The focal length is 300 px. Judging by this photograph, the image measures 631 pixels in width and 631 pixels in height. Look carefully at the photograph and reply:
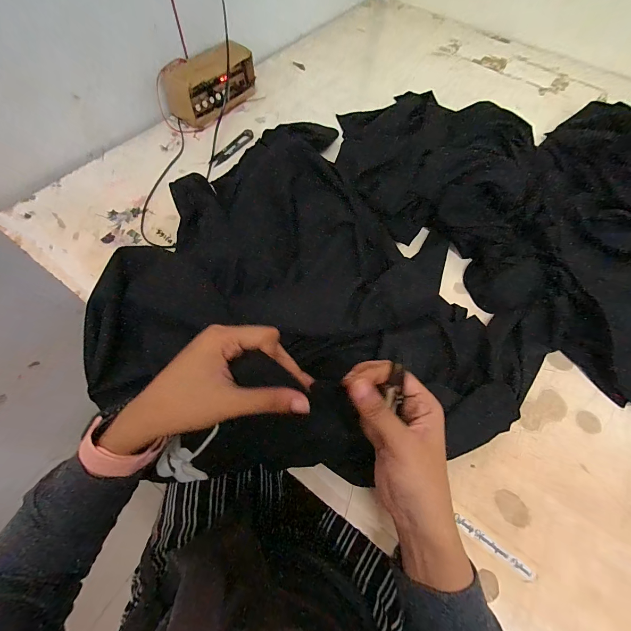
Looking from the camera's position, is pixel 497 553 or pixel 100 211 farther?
pixel 100 211

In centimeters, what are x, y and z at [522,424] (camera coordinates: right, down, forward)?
(25.8, 13.6, 37.7)

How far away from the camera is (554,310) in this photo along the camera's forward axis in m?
0.41

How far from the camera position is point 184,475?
312 millimetres

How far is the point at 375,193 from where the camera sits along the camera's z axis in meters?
0.47

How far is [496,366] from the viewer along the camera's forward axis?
0.37 meters

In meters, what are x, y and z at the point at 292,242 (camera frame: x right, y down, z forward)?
(-0.031, -0.098, 0.408)

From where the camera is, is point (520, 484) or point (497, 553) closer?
point (497, 553)

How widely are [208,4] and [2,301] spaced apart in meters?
0.70

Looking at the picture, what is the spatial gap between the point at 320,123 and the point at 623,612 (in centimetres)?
81.3

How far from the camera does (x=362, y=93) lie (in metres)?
0.69

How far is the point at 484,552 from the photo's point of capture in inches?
12.54

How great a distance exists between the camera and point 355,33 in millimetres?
814

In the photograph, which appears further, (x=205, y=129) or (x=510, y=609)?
(x=205, y=129)

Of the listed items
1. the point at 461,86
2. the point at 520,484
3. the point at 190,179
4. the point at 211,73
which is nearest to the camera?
the point at 520,484

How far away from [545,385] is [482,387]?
0.375 feet

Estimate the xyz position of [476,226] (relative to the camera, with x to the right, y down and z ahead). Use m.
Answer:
(0.254, -0.140, 0.475)

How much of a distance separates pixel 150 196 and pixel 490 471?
0.64m

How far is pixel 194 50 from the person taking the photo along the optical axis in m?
0.59

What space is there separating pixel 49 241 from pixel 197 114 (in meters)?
0.35

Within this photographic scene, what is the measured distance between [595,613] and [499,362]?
0.25m

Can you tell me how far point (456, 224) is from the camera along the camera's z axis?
1.589ft

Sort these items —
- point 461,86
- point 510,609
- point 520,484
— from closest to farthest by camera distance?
point 510,609
point 520,484
point 461,86
